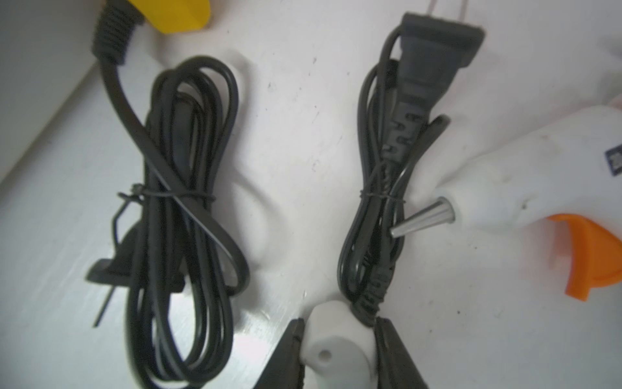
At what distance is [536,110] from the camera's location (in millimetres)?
107

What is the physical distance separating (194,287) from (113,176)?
0.060 m

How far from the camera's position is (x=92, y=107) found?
97 millimetres

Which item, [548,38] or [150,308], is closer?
[150,308]

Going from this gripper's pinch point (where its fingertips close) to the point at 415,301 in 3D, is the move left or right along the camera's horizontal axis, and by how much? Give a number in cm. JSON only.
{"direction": "right", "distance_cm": 3.9}

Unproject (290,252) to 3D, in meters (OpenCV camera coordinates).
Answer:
(-0.015, 0.022, 0.101)

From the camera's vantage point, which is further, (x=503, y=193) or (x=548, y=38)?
(x=548, y=38)

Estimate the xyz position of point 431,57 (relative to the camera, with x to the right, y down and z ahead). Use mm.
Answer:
(42, -51, 83)

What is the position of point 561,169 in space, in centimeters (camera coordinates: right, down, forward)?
(9.4, -1.2, 8.5)

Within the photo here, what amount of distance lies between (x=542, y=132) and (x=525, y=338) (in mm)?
91

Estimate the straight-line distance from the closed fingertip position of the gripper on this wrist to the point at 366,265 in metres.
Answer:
0.029

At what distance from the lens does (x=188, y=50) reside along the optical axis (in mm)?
101

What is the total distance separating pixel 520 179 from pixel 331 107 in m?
0.082

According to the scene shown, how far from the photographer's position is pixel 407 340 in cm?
10.3

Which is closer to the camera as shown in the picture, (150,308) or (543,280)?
(150,308)

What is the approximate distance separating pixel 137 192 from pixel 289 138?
0.214 feet

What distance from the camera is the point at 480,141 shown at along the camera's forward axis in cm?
10.5

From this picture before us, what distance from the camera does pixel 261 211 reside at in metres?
0.100

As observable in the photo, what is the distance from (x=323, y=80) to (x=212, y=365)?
125mm

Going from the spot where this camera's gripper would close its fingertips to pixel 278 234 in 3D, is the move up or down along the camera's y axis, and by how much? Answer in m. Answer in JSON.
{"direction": "up", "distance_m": 0.037}

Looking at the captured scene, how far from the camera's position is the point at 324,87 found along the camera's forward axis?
0.103 m

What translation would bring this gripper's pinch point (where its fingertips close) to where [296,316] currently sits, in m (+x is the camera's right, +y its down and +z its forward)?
(-0.017, -0.001, 0.007)

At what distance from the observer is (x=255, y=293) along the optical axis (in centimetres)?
10.1

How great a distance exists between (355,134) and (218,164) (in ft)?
0.212

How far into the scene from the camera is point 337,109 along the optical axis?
4.05 inches
